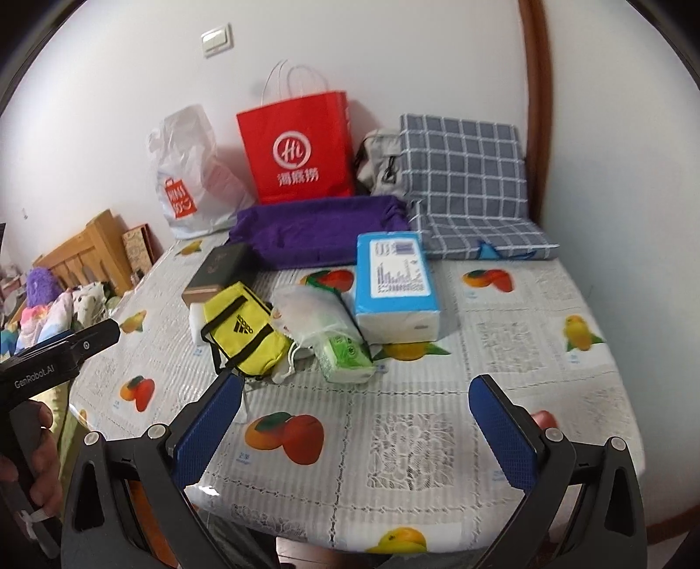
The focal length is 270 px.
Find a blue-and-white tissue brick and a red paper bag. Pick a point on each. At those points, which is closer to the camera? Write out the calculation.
Blue-and-white tissue brick: pixel (397, 309), depth ≈ 27.4 cm
Red paper bag: pixel (297, 143), depth ≈ 49.7 cm
Compare the depths: 27.4 < 49.7
Closer to the camera: blue-and-white tissue brick
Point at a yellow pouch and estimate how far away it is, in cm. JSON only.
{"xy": [236, 328], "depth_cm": 27.9}
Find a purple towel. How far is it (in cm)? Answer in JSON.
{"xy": [309, 232], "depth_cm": 52.2}
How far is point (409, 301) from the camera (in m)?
0.279
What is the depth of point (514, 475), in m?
0.061
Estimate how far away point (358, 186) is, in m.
0.597
